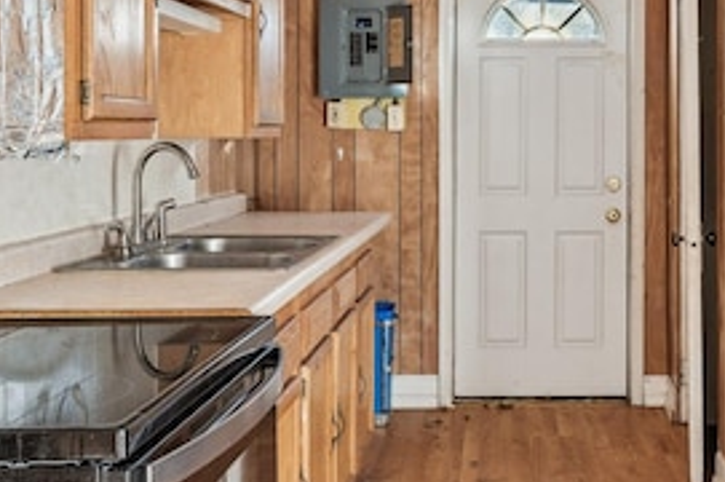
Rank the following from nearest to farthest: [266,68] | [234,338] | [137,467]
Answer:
1. [137,467]
2. [234,338]
3. [266,68]

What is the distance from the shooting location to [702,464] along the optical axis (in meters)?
3.63

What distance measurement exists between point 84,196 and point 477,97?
2.17m

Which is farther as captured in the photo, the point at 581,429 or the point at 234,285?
the point at 581,429

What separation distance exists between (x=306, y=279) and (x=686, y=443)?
2.18m

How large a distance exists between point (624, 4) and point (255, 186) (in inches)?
74.6

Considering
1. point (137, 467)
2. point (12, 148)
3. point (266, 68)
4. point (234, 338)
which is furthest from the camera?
point (266, 68)

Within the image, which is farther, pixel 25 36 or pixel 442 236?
pixel 442 236

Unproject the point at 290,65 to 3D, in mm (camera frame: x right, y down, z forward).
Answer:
(-322, -803, 4804)

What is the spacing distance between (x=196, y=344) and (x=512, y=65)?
3.29 meters

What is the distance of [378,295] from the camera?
4.89 metres

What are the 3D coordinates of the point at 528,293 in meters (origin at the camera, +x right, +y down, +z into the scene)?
(0.78, 0.24, 4.88)

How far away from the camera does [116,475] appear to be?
1.22 metres

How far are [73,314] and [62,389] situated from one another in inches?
29.4

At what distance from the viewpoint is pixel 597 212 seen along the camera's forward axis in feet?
15.7

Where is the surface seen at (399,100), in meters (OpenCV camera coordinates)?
(0.17, -0.64, 4.72)

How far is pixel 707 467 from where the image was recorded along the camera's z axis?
3744 millimetres

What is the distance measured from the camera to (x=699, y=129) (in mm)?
3514

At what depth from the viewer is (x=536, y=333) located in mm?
4892

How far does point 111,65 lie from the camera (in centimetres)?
225

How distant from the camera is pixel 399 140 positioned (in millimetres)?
4797

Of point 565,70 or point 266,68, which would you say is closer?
point 266,68

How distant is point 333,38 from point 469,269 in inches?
48.4
